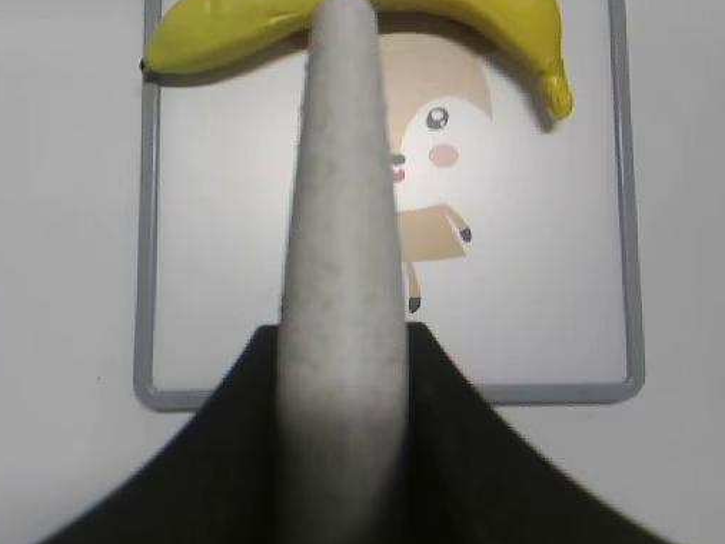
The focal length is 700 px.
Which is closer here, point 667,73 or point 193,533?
point 193,533

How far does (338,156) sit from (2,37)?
27.9 cm

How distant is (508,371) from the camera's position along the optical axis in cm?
31.5

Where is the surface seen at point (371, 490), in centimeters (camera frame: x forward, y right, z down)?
(8.5, 0.1, 2.6)

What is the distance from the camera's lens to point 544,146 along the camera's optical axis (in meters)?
0.320

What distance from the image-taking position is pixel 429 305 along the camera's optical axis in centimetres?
31.3

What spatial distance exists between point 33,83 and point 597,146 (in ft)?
0.840

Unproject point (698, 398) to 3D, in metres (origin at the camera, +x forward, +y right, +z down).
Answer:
(0.322, 0.150, 0.056)

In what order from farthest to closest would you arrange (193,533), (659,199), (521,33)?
(659,199)
(521,33)
(193,533)

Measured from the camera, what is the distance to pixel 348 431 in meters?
0.086

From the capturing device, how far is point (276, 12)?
28.5 cm

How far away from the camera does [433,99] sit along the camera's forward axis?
0.318 meters

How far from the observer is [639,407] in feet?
1.049

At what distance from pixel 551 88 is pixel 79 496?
266 mm

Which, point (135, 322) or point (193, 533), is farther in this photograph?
point (135, 322)

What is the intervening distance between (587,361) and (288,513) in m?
0.255

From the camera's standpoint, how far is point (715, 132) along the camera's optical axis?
32.6cm

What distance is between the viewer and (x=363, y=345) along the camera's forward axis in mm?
89

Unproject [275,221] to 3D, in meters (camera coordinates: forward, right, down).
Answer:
(0.310, -0.039, -0.023)

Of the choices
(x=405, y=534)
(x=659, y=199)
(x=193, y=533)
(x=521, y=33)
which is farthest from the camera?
(x=659, y=199)

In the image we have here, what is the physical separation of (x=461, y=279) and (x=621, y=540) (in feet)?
0.824

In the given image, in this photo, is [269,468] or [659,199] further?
[659,199]

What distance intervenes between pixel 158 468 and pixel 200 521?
1.3cm
